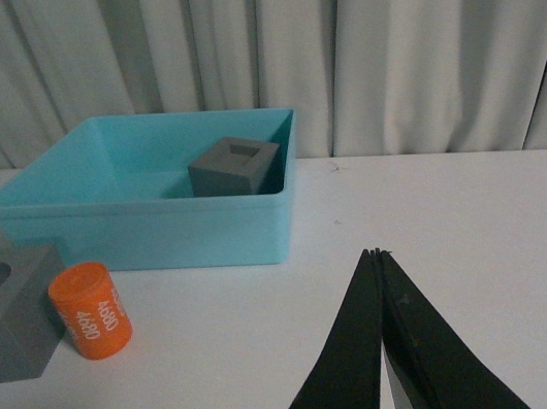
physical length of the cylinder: 0.09 m.
